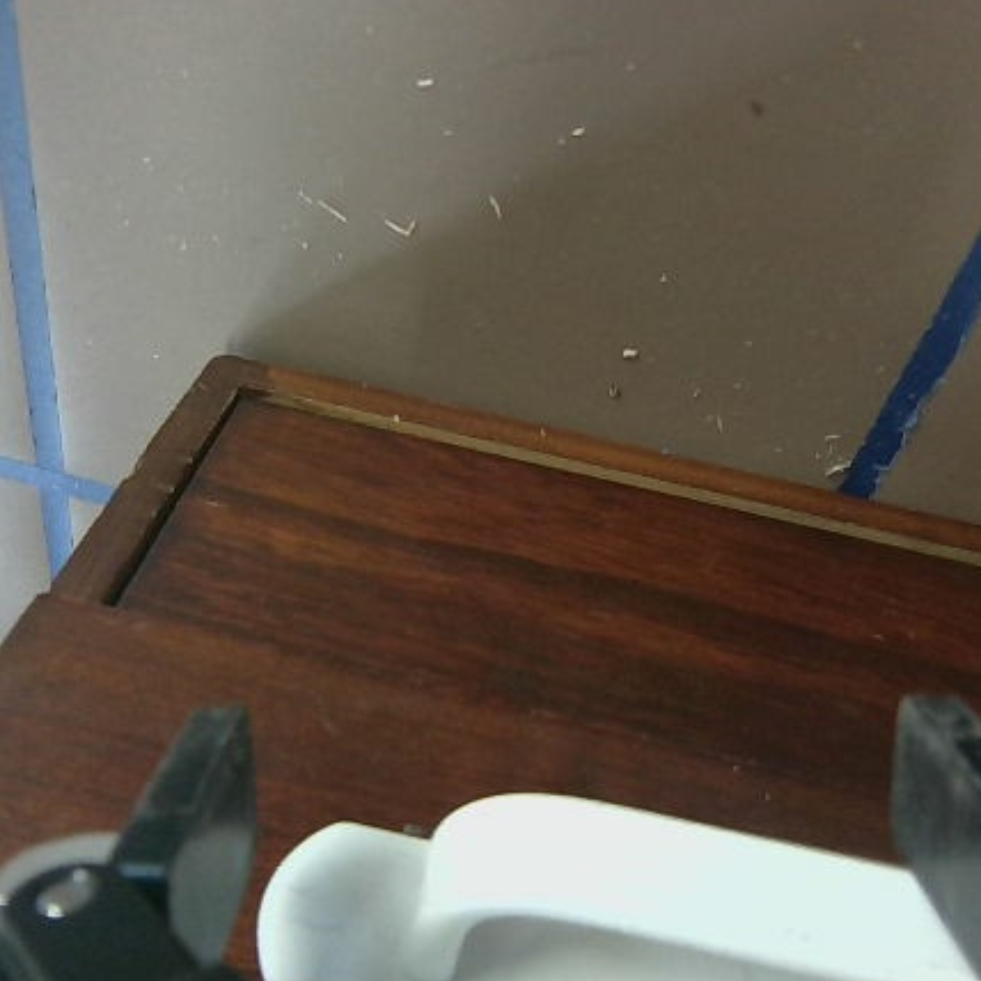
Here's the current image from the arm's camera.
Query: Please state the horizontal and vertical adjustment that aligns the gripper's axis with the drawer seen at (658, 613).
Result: Right 25 millimeters; down 20 millimeters.
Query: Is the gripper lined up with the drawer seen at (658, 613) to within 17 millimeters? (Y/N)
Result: N.
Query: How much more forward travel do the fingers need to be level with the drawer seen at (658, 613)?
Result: 96 millimeters.
